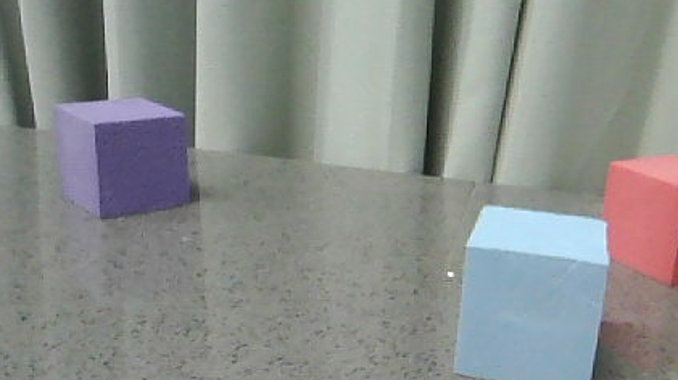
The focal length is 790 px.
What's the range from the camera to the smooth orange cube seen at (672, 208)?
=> Approximately 18.0 in.
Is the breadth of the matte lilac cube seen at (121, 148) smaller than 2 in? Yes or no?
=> No.
